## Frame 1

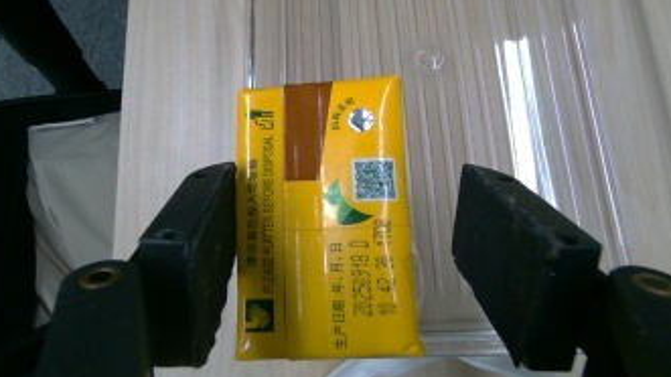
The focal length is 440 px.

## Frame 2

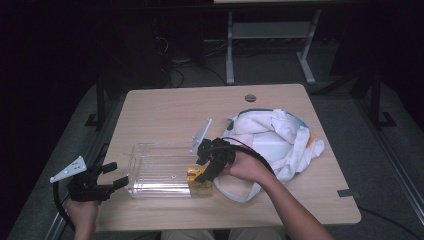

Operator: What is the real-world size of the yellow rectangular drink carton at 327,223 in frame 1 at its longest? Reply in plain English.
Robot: 6.1cm end to end.
